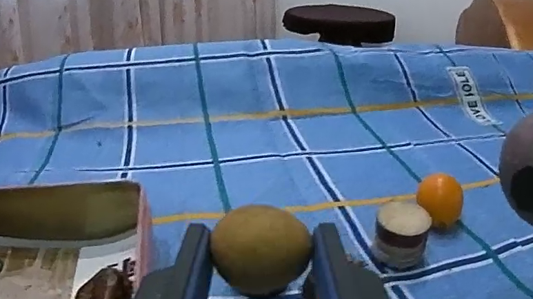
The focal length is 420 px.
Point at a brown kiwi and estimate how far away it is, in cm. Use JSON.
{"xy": [260, 248], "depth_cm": 10.9}
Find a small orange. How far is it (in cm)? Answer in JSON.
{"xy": [439, 199], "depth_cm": 26.5}
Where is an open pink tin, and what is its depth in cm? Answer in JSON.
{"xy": [39, 203], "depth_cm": 23.6}
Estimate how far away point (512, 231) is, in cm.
25.7
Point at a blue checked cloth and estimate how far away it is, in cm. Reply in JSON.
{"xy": [246, 114], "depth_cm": 43.6}
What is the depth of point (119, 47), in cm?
141.1
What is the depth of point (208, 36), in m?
2.015
